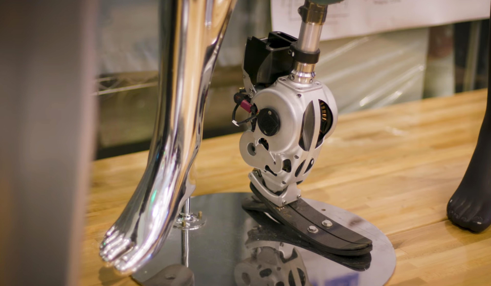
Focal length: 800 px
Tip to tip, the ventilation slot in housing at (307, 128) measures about 69 mm.
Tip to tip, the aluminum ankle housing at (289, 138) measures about 179 mm.
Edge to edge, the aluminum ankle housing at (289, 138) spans 104 mm.
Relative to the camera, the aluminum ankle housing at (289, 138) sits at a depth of 1121 mm.
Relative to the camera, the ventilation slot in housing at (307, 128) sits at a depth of 1129 mm.
